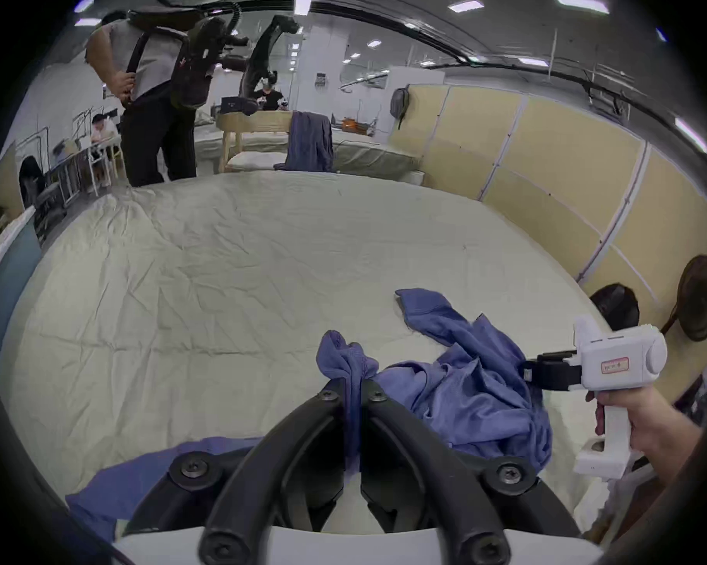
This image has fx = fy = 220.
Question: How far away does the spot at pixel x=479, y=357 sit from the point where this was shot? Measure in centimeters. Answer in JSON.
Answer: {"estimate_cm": 26.1}

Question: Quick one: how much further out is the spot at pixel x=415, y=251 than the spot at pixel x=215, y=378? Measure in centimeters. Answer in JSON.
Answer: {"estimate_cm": 27.6}

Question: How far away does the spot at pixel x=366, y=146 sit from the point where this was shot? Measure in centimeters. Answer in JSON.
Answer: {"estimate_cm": 162.5}

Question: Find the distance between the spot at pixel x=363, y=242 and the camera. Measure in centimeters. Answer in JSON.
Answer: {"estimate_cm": 46.0}

